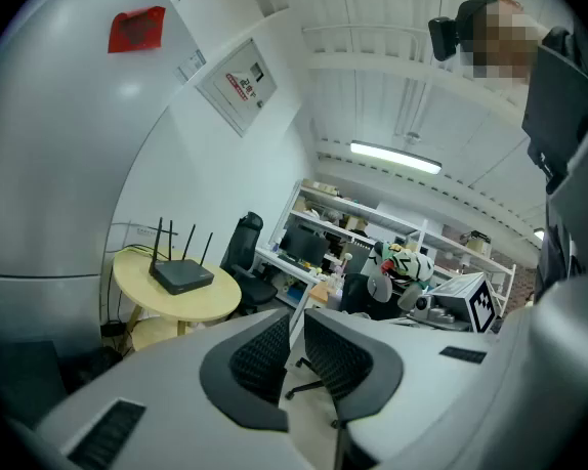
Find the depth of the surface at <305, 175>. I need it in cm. About 254.2 cm.
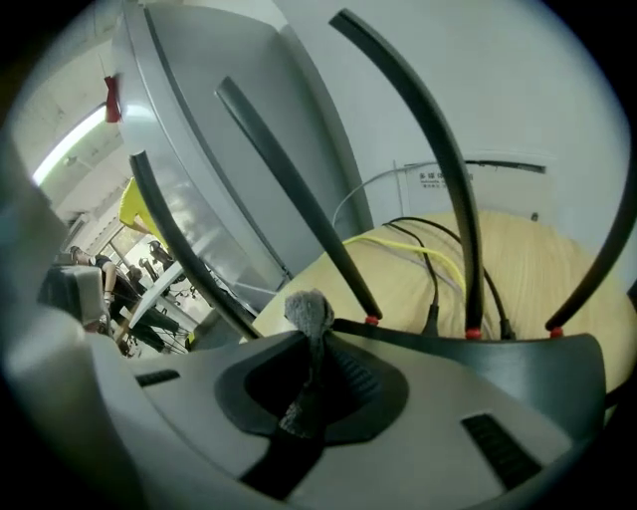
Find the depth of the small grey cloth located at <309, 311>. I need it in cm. About 10.4 cm.
